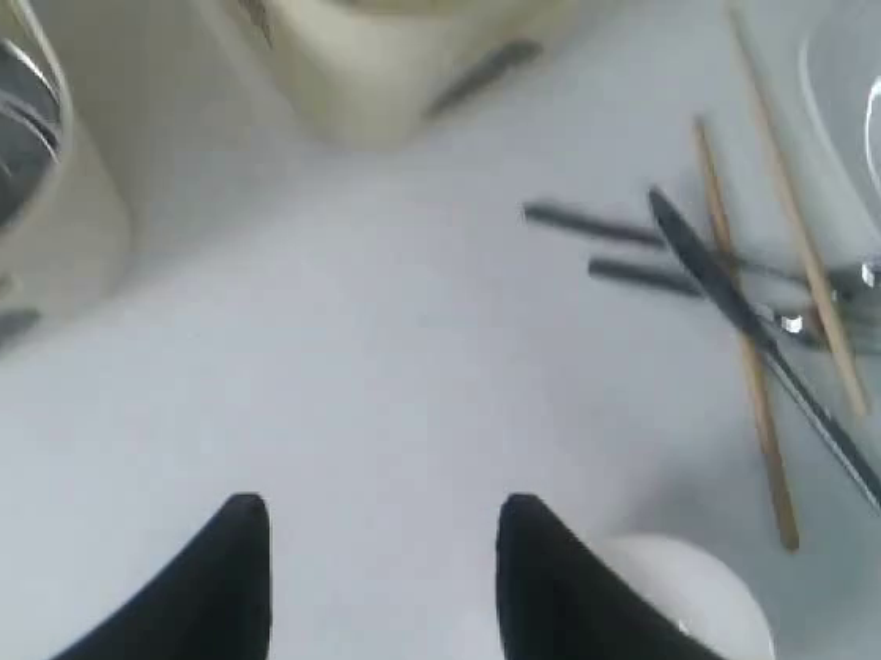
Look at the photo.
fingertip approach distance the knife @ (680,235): 11.6 inches.
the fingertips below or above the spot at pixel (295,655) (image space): Above.
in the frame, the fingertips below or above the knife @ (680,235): Below.
